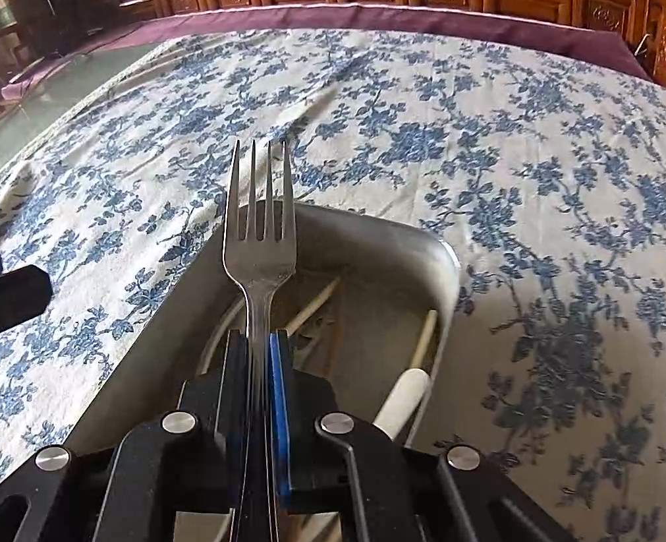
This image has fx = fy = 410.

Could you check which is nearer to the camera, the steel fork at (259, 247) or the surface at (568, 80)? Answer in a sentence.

That's the steel fork at (259, 247).

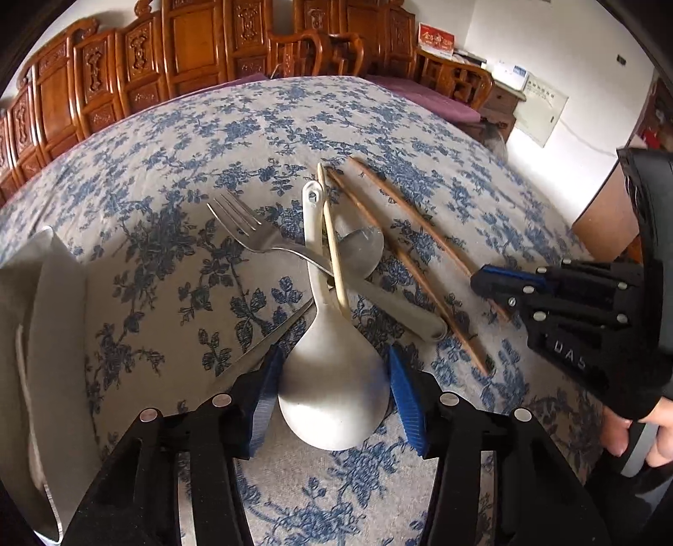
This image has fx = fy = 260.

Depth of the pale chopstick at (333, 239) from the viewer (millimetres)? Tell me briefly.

About 161 mm from the camera.

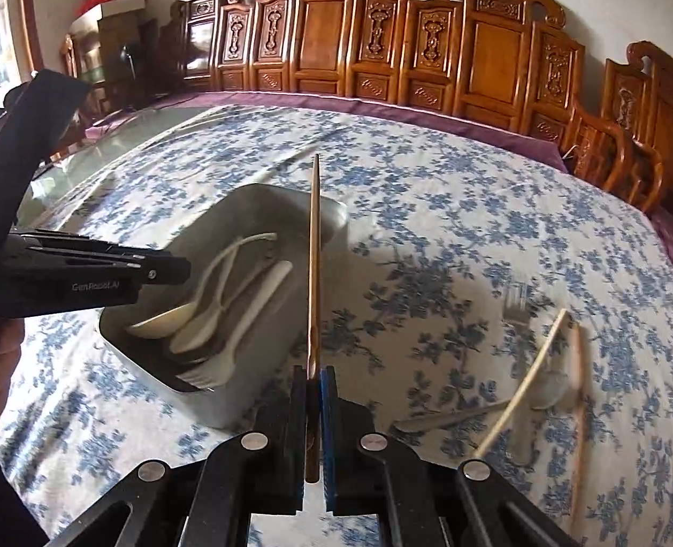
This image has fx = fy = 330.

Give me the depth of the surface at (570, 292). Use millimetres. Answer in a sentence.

It's roughly 294 mm from the lens.

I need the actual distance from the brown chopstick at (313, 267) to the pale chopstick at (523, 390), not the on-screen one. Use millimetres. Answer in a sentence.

I'd say 189 mm.

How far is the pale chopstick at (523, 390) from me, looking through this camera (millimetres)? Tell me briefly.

Maybe 214 mm.

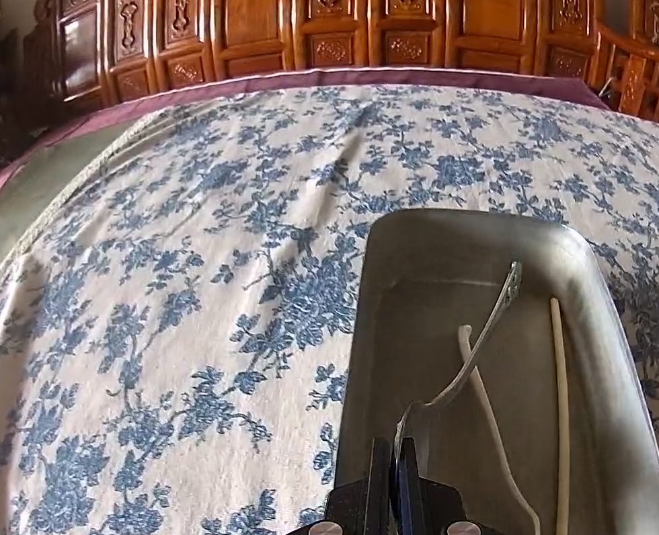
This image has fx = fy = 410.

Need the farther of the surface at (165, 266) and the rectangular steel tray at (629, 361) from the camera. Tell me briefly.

The surface at (165, 266), I'd say.

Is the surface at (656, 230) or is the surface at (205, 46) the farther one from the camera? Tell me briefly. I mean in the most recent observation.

Probably the surface at (205, 46).

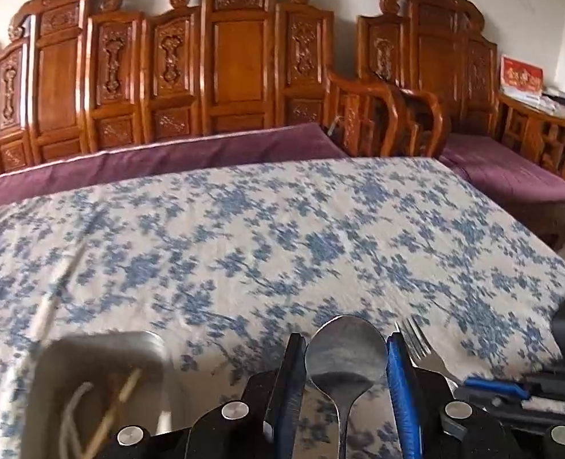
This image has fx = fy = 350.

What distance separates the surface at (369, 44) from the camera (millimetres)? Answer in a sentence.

It's roughly 1219 mm from the lens.

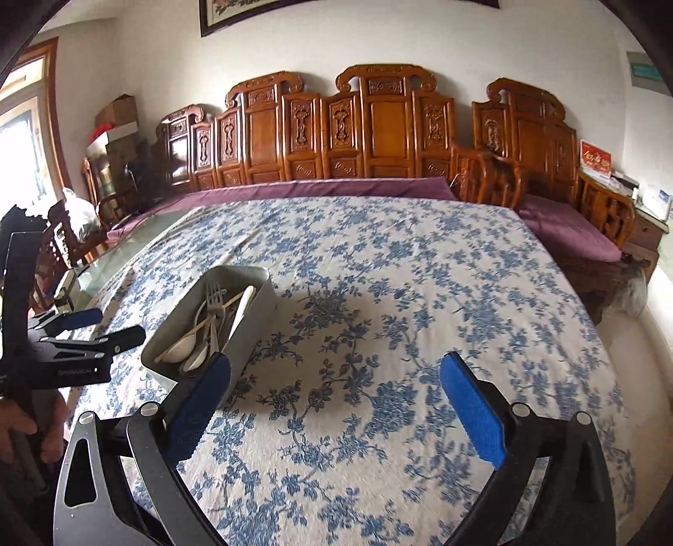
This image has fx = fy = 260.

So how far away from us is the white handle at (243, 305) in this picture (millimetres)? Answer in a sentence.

The white handle at (243, 305) sits about 300 mm away.

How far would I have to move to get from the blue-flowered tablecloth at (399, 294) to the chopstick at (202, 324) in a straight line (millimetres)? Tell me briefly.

Somewhere around 295 mm.

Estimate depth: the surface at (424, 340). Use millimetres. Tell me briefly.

Somewhere near 309 mm.

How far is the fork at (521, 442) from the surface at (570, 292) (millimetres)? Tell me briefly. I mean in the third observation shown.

Approximately 193 mm.

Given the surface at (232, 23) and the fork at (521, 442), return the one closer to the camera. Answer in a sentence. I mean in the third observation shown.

It looks like the fork at (521, 442) is nearer.

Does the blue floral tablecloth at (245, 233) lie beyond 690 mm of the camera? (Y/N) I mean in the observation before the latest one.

N

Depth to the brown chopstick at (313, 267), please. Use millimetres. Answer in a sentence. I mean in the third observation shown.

It's 161 mm away.

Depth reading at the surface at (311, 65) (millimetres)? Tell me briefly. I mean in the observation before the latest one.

About 1213 mm.

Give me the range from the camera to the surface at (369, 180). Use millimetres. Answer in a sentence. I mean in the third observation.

Its depth is about 435 mm.

